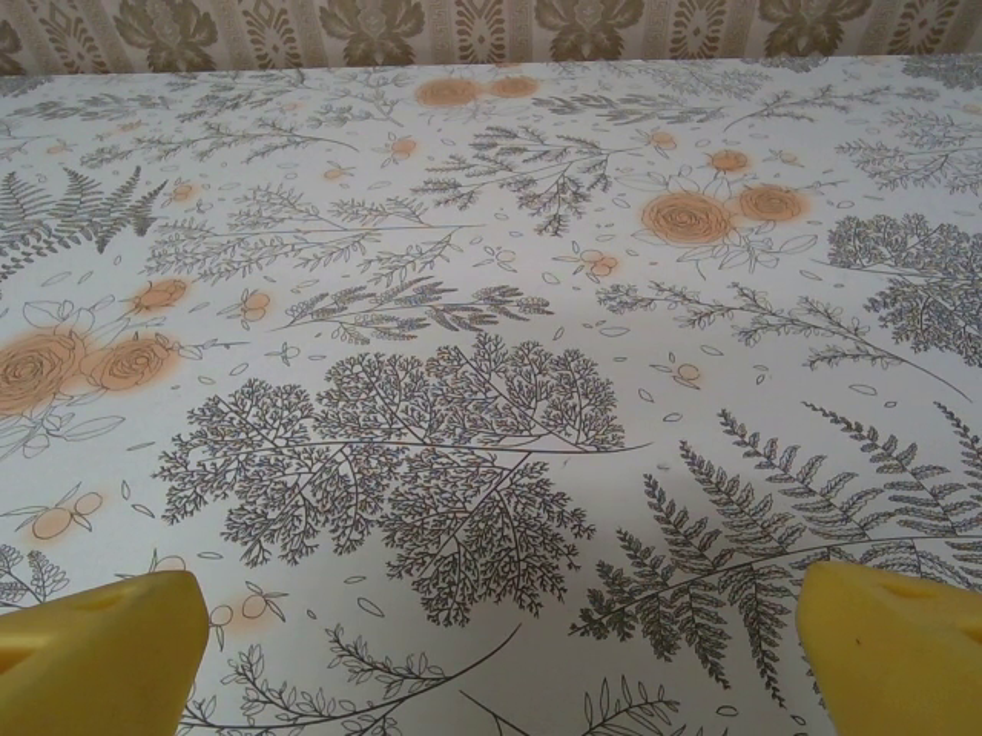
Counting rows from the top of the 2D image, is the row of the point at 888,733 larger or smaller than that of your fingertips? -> larger
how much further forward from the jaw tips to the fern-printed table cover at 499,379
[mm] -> 125 mm
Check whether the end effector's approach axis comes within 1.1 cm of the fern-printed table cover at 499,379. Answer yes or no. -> no
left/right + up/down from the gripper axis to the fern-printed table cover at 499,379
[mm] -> right 1 mm, down 24 mm
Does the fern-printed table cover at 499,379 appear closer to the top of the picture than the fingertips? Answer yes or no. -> yes
